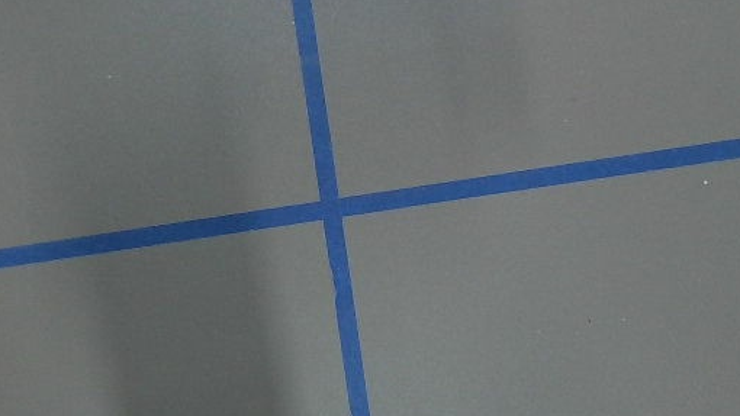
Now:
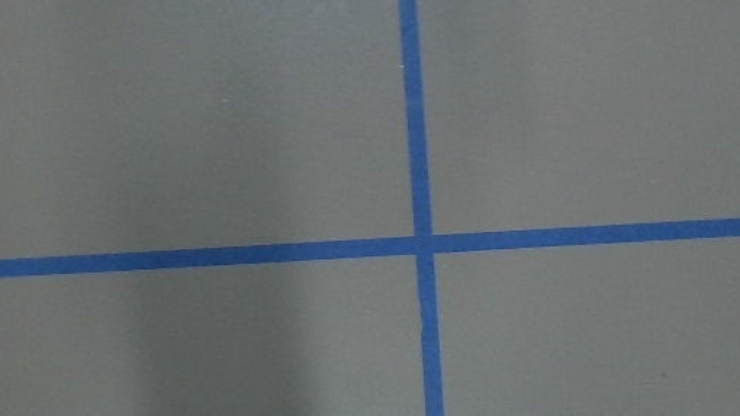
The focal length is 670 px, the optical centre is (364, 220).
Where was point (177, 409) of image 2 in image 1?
[89, 400]
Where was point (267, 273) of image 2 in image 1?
[170, 251]
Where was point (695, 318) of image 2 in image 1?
[621, 263]
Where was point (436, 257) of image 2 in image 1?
[344, 221]
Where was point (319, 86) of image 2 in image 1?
[208, 50]
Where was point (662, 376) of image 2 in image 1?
[590, 326]
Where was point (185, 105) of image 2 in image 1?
[68, 81]
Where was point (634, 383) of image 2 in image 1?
[562, 336]
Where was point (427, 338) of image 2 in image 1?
[342, 306]
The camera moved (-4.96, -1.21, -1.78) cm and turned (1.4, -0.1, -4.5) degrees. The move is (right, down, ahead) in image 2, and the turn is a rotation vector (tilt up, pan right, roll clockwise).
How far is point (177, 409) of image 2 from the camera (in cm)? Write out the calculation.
In image 1: (89, 400)
Lens distortion: small
Corrected for the turn = (89, 400) rotated by (-1.4, 0.1, 4.5) degrees = (75, 395)
Parallax in x = 75 - 177 = -102 px
Pixels from centre = 75 - 364 = -289 px
Depth = (focal length * move right - pixels from centre * move ahead) / parallax = (670 * (-4.96) - (-289) * (-1.78)) / (-102) = (-3323.2 - 514.42) / (-102) = -3837.62 / (-102) = 37.6 cm
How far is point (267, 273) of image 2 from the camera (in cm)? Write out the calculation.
In image 1: (170, 251)
Lens distortion: small
Corrected for the turn = (170, 251) rotated by (-1.4, 0.1, 4.5) degrees = (169, 252)
Parallax in x = 169 - 267 = -98 px
Pixels from centre = 169 - 364 = -195 px
Depth = (focal length * move right - pixels from centre * move ahead) / parallax = (670 * (-4.96) - (-195) * (-1.78)) / (-98) = (-3323.2 - 347.1) / (-98) = -3670.3 / (-98) = 37.5 cm
